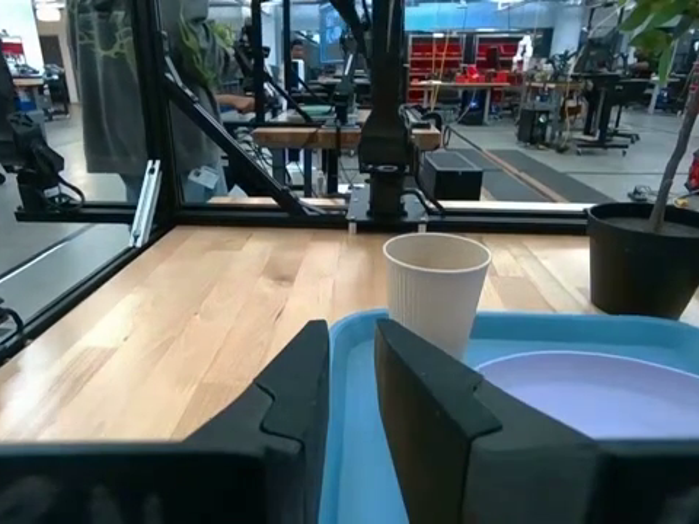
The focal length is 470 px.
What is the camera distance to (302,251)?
66.1 centimetres

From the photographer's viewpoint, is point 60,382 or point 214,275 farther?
point 214,275

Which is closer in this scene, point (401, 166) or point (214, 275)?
point (214, 275)

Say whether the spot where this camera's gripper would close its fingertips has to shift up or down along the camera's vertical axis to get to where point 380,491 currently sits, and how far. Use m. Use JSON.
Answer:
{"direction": "down", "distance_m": 0.121}

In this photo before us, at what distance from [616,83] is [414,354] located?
545.2 centimetres

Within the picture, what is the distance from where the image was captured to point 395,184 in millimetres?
741

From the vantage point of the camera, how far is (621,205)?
0.545 metres

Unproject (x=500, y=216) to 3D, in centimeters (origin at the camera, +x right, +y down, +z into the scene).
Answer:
(24.0, -7.4, 77.5)

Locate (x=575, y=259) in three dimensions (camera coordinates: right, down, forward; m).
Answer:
(0.299, -0.003, 0.646)

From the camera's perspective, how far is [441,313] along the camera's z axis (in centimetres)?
34.5

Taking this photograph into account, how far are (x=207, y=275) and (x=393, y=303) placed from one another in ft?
0.996

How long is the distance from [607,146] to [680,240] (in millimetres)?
5056

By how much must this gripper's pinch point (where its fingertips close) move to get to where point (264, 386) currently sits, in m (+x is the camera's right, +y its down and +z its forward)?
(-0.015, 0.001, -0.040)

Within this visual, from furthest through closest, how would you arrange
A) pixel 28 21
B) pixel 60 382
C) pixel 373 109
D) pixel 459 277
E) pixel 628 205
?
pixel 28 21 > pixel 373 109 > pixel 628 205 > pixel 60 382 > pixel 459 277

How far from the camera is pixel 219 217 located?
760mm

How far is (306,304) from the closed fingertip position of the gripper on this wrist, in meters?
0.406

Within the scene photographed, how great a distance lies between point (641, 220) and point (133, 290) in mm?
573

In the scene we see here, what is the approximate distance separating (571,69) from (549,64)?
0.202 metres

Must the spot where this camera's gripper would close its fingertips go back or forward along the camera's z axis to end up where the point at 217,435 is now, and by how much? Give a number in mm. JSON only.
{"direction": "back", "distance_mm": 54}

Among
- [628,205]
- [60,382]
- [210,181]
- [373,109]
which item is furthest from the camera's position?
[210,181]

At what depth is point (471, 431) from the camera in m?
0.062

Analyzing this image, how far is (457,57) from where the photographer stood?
472.3 cm

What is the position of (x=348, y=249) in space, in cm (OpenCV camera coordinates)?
(-0.2, -1.8, 67.1)

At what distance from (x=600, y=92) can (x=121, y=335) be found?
5303mm

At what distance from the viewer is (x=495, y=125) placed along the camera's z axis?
5.245m

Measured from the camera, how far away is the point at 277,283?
561mm
